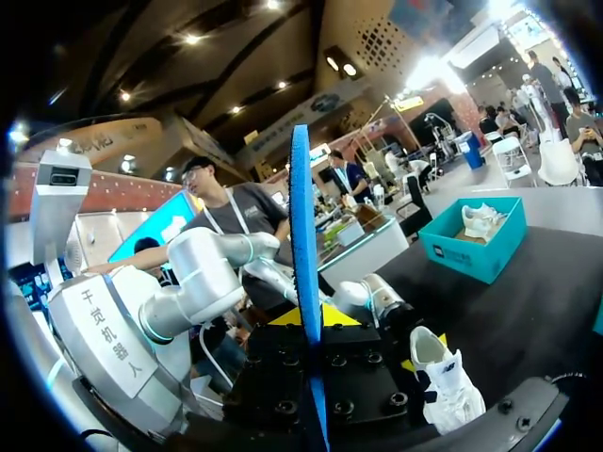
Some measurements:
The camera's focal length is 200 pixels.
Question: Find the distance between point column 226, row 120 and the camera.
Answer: The depth is 207.2 inches.

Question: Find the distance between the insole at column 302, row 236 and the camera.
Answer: The depth is 2.9 inches.

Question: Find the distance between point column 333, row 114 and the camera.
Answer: The depth is 234.0 inches.

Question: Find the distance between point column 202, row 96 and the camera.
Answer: The depth is 151.2 inches.

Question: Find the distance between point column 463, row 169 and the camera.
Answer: The depth is 148.8 inches.

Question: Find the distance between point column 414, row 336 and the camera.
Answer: The depth is 13.4 inches.

